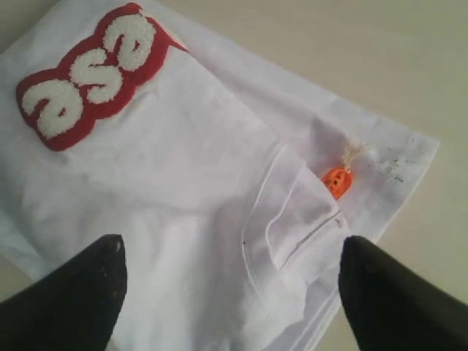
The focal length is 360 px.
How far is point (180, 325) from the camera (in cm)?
23.1
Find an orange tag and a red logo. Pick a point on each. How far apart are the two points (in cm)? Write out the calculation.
Orange tag: at (338, 179), depth ≈ 24.9 cm
Red logo: at (95, 80), depth ≈ 26.6 cm
Difference across the image ≈ 18.8 cm
Depth difference = 26.6 - 24.9 = 1.7 cm
Distance = sqrt(difference across the image^2 + depth difference^2) = sqrt(18.8^2 + 1.7^2) = 18.9 cm
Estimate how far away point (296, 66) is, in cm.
29.7
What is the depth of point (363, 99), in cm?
28.2
